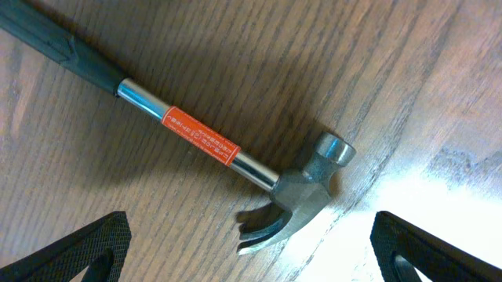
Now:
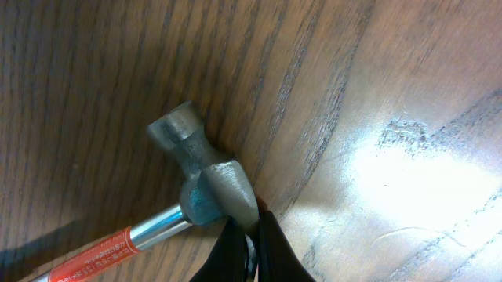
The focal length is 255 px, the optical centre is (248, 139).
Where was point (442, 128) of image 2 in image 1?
[486, 159]
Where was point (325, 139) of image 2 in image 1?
[388, 156]
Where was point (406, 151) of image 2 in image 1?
[453, 174]
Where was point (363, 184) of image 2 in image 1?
[415, 197]
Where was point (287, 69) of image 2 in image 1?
[365, 99]
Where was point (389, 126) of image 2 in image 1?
[440, 152]
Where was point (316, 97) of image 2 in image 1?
[384, 123]
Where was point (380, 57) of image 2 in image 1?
[438, 99]
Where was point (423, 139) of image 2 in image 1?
[468, 166]
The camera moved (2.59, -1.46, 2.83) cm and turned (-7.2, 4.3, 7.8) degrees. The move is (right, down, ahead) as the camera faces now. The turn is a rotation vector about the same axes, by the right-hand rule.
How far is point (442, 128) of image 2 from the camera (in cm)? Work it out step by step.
Match in image 1: (486, 159)
Lens distortion: small
Without the rotation = (486, 159) rotated by (7.2, -4.3, -7.8) degrees = (452, 97)
Disparity in y = 97 - 128 = -31 px
Pixels from centre = 97 - 139 = -42 px
Depth = (focal length × move down - pixels from centre × move ahead) / disparity = (255 × (-1.46) - (-42) × 2.83) / (-31) = (-372.3 - (-118.86)) / (-31) = -253.44 / (-31) = 8.2 cm
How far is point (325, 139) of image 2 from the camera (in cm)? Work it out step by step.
Match in image 1: (388, 156)
Lens distortion: small
Without the rotation = (388, 156) rotated by (7.2, -4.3, -7.8) degrees = (363, 107)
Disparity in x = 363 - 325 = 38 px
Pixels from centre = 363 - 248 = 115 px
Depth = (focal length × move right - pixels from centre × move ahead) / disparity = (255 × 2.59 - 115 × 2.83) / 38 = (660.45 - 325.45) / 38 = 335 / 38 = 8.8 cm
